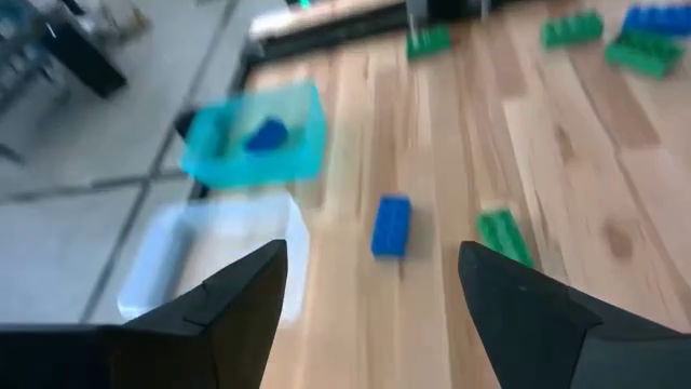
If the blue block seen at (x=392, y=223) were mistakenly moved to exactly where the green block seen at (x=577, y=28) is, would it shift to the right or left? right
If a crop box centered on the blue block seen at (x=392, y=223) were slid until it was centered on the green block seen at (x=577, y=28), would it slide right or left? right
